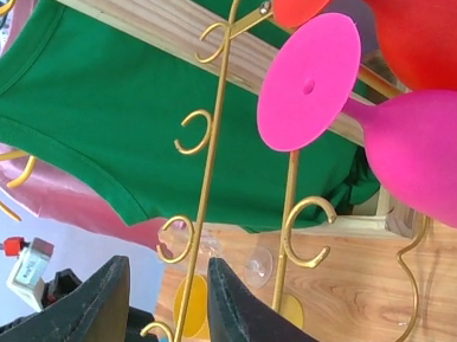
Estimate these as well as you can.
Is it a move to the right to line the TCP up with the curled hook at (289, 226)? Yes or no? Yes
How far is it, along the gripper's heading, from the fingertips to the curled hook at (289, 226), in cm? 6.5
